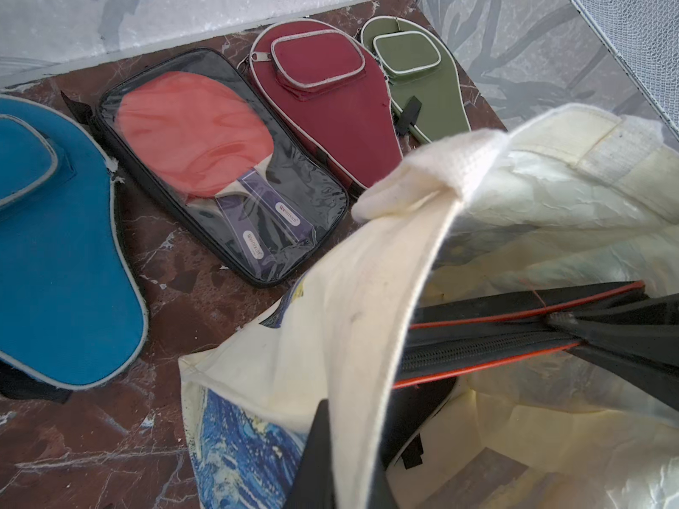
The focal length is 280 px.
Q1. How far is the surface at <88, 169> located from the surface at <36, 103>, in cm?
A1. About 8.7 cm

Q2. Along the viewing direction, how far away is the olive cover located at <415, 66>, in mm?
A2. About 504 mm

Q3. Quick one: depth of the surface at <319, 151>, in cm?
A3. About 38.3 cm

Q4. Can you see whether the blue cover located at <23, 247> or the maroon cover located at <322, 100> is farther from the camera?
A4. The maroon cover

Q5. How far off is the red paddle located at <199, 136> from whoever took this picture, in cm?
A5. About 33.2 cm

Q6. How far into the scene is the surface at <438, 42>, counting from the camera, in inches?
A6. About 21.6 in

